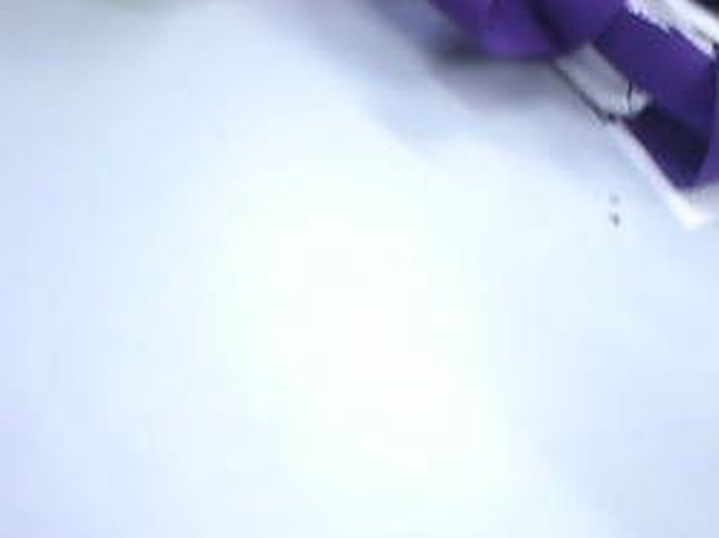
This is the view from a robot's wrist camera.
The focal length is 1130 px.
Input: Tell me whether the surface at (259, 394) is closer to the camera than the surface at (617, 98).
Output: Yep
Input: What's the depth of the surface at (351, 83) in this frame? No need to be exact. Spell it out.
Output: Forty-nine centimetres
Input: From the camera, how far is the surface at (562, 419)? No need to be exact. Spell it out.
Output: Forty-one centimetres
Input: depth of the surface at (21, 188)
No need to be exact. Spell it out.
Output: Forty centimetres
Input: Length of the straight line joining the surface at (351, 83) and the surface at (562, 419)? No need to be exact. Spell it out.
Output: Eighteen centimetres
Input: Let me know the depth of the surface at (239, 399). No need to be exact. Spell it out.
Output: Thirty-eight centimetres
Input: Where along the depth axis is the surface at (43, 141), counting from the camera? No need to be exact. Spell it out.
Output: Forty-two centimetres
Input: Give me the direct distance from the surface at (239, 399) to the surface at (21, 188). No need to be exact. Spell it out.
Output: Eleven centimetres
